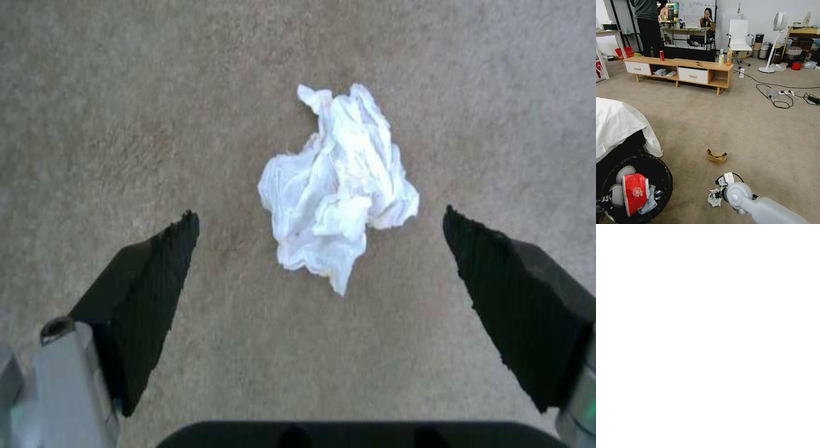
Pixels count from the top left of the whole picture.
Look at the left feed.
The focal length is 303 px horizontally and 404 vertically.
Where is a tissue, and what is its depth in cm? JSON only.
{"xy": [339, 187], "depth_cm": 19.4}
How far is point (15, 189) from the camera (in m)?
0.24
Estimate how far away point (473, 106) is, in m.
0.21
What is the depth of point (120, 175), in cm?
23.1
